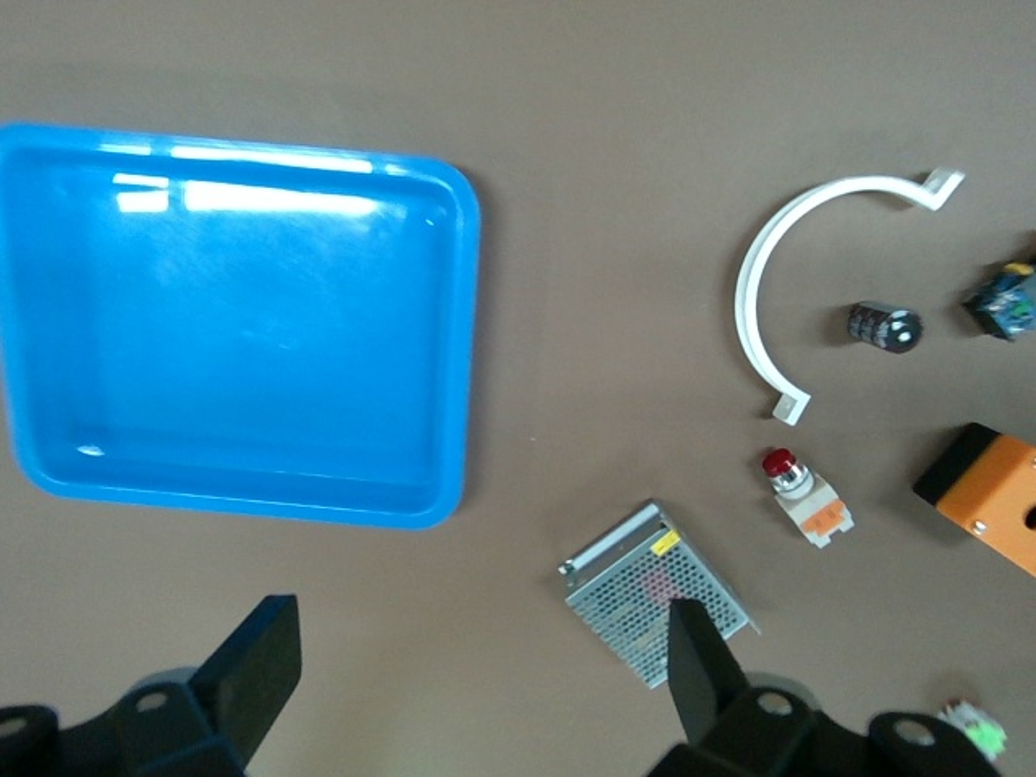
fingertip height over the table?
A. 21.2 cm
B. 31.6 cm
B.

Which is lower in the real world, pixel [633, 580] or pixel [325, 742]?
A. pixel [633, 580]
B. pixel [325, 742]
B.

